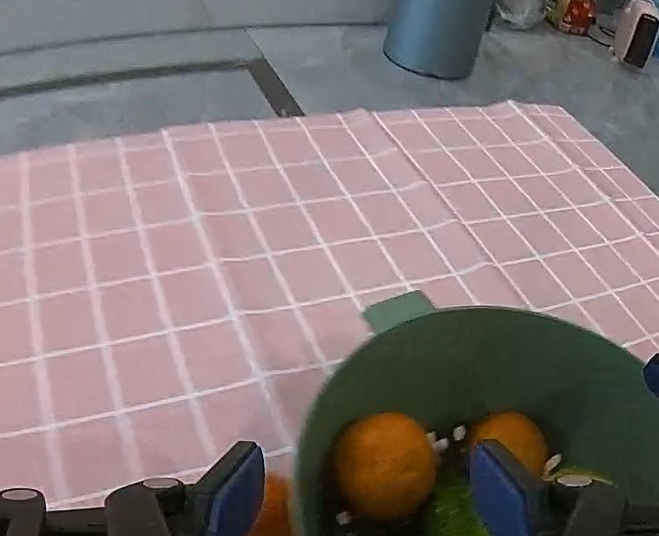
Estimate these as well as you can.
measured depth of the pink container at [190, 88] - Not found.
line length the spot at [598, 380] to the spot at [43, 66] - 150.1 centimetres.
the spot at [11, 324] depth value - 34.6 centimetres.
